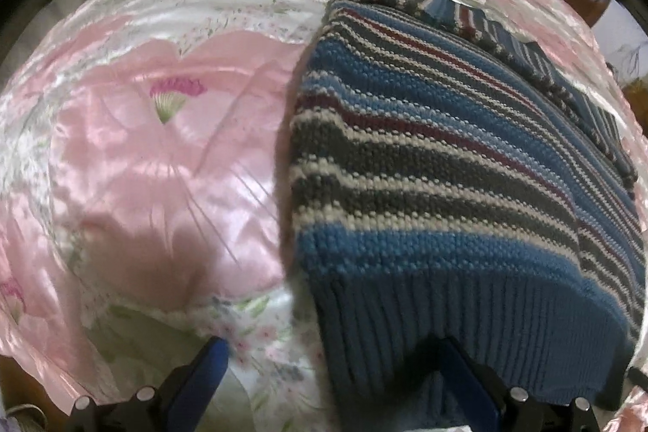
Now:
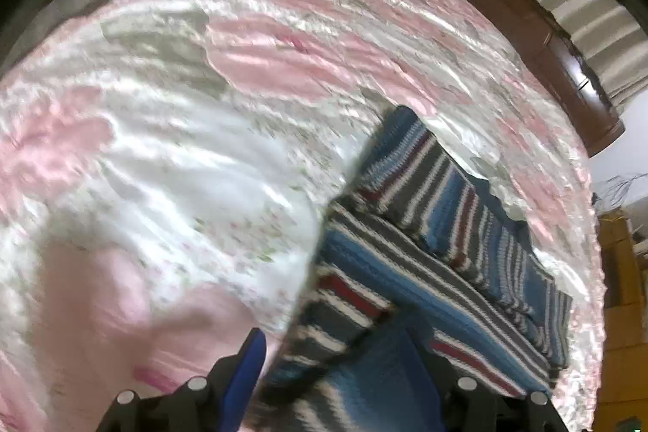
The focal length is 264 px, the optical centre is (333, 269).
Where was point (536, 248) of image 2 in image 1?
[557, 68]
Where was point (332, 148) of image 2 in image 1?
out of view
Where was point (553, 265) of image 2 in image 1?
[583, 88]
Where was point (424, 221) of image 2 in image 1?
[420, 6]
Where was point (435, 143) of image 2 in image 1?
out of view
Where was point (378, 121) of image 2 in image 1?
out of view
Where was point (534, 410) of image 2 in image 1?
on the gripper
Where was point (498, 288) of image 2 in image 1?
[526, 64]
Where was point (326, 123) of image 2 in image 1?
out of view
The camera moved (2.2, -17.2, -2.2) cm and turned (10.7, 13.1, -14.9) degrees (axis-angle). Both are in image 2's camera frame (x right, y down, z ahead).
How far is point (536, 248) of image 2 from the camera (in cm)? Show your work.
Match in image 1: (557, 68)
Lens distortion: too large to triangulate
Estimated depth ≈ 42.7 cm
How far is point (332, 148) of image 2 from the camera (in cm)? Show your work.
Match in image 1: out of view, so can't triangulate
Estimated depth ≈ 23.9 cm
